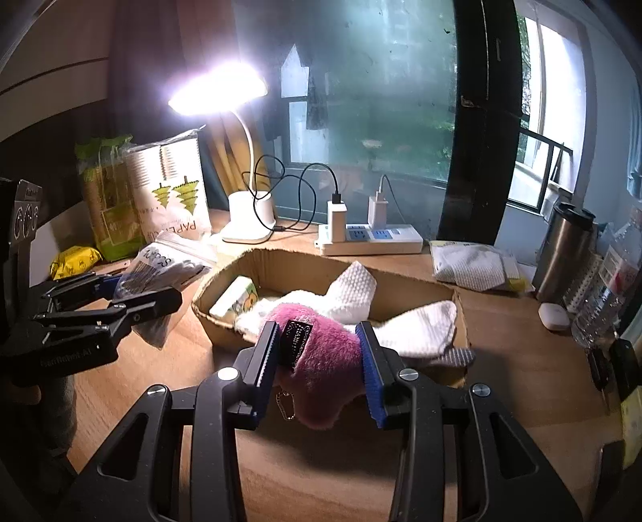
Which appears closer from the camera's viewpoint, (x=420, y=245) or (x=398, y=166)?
(x=420, y=245)

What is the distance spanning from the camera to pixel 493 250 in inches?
13.90

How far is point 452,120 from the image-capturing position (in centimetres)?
40.7

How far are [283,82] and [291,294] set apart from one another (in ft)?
1.611

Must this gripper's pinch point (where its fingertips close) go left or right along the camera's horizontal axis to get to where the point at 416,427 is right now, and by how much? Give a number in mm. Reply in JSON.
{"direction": "right", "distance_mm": 26}

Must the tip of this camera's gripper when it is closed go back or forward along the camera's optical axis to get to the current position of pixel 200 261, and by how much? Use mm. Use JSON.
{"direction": "forward", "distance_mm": 36}

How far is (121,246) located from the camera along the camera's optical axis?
0.392 meters

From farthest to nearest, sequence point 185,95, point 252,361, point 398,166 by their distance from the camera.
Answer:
point 398,166 → point 185,95 → point 252,361

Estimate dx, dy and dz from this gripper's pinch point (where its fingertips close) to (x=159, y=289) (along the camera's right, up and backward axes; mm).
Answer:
(-106, 19, -11)

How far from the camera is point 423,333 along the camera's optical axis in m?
0.200

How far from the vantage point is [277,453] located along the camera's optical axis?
0.163m

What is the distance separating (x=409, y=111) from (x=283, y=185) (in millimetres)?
324

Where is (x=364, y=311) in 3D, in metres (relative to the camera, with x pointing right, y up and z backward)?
(0.051, -0.053, -0.260)

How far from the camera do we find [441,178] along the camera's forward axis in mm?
488

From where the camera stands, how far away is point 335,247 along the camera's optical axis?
0.415 metres

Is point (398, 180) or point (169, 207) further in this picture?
point (398, 180)

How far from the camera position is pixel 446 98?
38.3 cm

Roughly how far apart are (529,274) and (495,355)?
205mm

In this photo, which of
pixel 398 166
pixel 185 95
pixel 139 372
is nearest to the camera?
pixel 139 372

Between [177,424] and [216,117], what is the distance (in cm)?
52.8

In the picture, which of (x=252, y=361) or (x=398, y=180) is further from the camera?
(x=398, y=180)

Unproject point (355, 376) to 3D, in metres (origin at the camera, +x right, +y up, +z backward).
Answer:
(0.017, -0.051, -0.101)

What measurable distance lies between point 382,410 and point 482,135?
21.07 inches

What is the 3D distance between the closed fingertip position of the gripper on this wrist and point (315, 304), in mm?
123

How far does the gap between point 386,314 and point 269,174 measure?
14.87 inches

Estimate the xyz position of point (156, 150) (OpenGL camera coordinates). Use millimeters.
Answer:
(-280, 196, -333)

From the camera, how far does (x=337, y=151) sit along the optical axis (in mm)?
526
